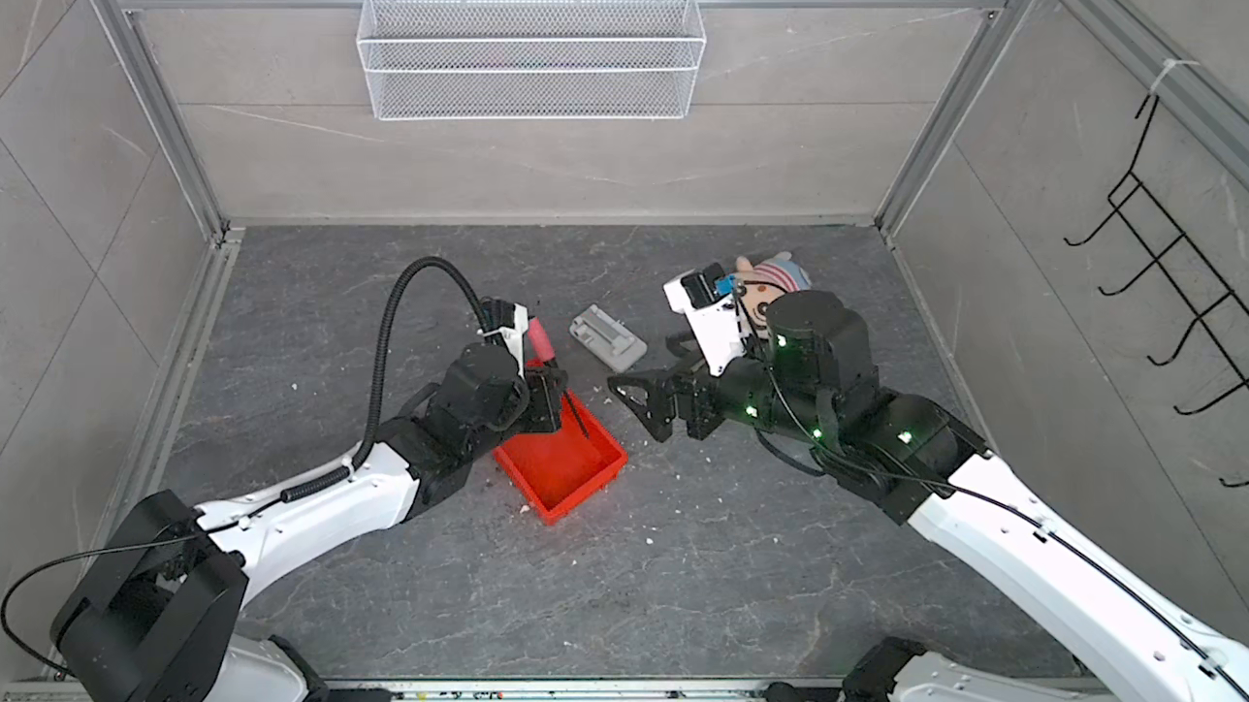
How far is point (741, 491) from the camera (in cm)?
92.7
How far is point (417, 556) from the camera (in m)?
0.870
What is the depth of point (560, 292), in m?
1.140
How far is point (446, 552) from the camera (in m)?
0.876
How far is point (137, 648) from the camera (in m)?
0.426
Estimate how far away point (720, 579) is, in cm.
85.6
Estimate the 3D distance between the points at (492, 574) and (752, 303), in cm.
51.8
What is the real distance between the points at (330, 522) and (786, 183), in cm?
98.1
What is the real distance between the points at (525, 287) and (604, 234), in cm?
18.4
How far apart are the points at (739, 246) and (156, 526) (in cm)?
99.6
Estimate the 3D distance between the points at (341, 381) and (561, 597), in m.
0.435
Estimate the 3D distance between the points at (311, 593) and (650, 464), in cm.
45.4
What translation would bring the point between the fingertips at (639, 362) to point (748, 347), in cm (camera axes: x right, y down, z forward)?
9.3, -1.9, -5.1
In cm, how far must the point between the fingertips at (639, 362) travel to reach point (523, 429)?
14.5
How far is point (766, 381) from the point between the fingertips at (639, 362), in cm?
14.8
